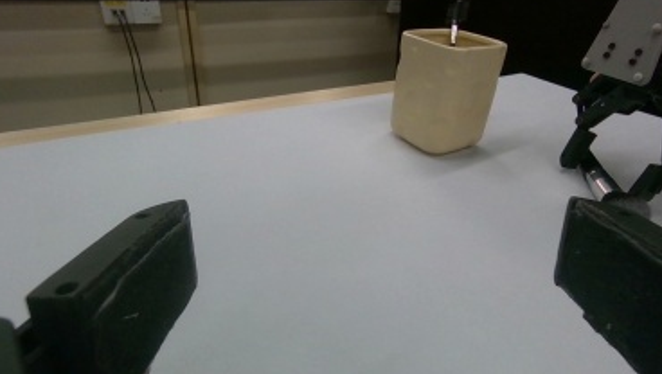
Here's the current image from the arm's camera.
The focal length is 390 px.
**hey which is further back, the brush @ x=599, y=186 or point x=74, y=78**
Looks like point x=74, y=78.

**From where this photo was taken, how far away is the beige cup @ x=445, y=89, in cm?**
I'd say 35.7cm.

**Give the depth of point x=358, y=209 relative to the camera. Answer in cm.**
Estimated at 31.3cm.

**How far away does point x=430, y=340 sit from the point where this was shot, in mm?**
That's 211mm.

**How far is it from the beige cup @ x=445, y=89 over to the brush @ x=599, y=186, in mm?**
It comes to 162mm.

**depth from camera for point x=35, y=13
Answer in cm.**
Maybe 114.5cm.

